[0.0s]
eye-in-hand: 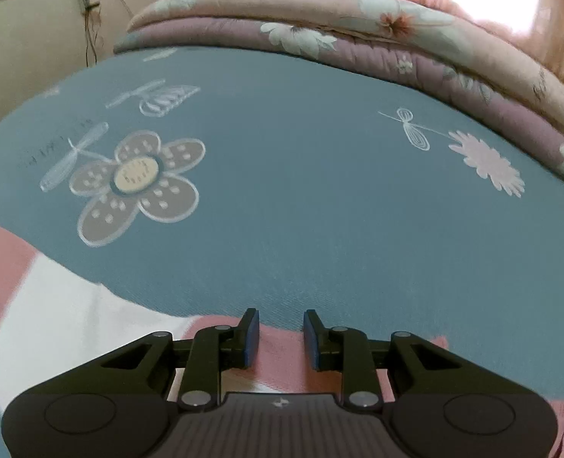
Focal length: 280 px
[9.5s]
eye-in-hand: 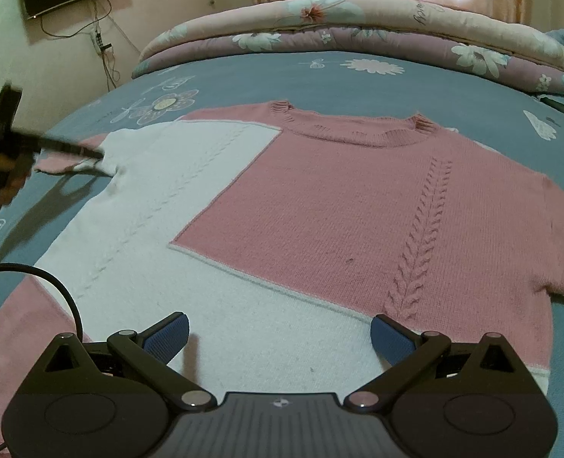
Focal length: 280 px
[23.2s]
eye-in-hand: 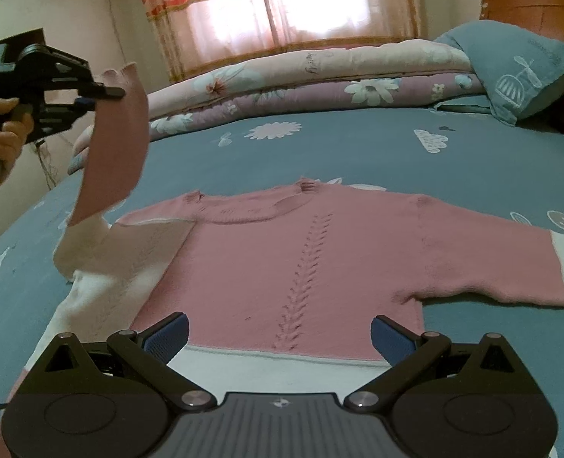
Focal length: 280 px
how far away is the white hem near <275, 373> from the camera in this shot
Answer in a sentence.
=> The camera sees the white hem near <275, 373> at a depth of 19.3 centimetres.
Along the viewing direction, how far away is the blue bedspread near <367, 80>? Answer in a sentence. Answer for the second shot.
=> The range from the camera to the blue bedspread near <367, 80> is 47.5 centimetres.
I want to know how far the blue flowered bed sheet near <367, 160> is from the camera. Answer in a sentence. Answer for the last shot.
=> The range from the camera to the blue flowered bed sheet near <367, 160> is 46.6 centimetres.
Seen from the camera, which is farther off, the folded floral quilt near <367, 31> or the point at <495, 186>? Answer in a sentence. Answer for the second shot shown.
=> For the folded floral quilt near <367, 31> versus the point at <495, 186>, the deeper object is the folded floral quilt near <367, 31>.
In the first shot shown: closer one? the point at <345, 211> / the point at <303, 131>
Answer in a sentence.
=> From the camera's viewpoint, the closer of the point at <345, 211> and the point at <303, 131> is the point at <345, 211>.
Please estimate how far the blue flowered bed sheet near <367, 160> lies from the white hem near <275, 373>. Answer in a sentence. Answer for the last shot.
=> The straight-line distance between the blue flowered bed sheet near <367, 160> and the white hem near <275, 373> is 38.6 centimetres.
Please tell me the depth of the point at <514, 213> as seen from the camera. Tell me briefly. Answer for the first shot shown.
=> The point at <514, 213> sits 27.1 centimetres from the camera.
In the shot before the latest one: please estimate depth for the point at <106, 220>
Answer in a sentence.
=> The z-distance from the camera to the point at <106, 220> is 25.0 centimetres.
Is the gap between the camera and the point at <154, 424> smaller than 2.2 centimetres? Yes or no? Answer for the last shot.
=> no
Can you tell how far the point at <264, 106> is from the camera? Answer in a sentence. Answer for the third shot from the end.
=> In camera coordinates, the point at <264, 106> has a depth of 37.1 centimetres.
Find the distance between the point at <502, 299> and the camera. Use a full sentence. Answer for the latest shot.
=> The camera's distance to the point at <502, 299> comes out to 18.7 centimetres.
